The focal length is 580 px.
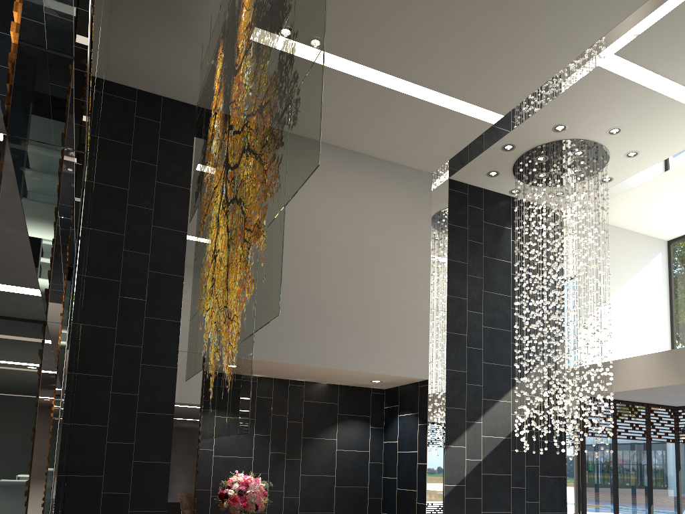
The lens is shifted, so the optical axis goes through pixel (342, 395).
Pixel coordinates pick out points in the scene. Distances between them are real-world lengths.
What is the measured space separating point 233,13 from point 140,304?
325 cm

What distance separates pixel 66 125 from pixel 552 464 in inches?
330

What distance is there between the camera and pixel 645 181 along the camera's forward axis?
28.5 ft

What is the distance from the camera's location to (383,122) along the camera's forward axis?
7447mm

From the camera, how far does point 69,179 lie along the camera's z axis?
2461 mm

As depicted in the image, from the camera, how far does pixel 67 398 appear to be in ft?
9.17

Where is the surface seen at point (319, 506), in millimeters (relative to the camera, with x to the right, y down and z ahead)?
(-351, 1683, 8778)

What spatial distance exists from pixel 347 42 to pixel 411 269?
3111 millimetres

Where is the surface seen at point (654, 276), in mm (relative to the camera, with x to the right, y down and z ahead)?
(5724, -2192, 10580)

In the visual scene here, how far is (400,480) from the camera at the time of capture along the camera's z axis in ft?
28.8

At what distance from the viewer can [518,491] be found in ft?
28.8

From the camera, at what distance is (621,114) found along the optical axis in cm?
712

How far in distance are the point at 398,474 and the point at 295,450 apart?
1.62 meters

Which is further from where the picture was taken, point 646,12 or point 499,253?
point 499,253

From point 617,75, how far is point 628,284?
4.63 metres

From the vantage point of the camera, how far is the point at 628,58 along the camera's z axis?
616 centimetres

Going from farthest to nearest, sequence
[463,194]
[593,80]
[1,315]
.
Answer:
1. [463,194]
2. [593,80]
3. [1,315]

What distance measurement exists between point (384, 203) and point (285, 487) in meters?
4.39

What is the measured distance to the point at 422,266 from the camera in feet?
27.7

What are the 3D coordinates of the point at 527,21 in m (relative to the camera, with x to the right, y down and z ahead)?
(1.83, -3.70, 5.71)

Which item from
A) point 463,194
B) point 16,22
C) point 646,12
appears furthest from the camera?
point 463,194

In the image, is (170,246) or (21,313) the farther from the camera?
(170,246)

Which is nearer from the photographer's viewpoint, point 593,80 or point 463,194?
point 593,80
